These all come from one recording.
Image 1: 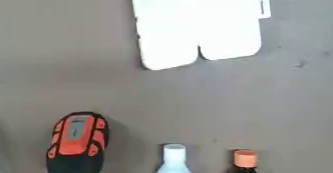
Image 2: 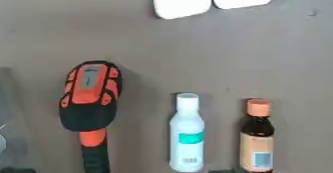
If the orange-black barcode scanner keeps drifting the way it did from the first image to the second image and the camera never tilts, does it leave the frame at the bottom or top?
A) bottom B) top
B)
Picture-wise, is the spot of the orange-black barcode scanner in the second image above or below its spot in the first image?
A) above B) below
A)
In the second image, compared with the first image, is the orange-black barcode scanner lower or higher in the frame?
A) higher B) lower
A)
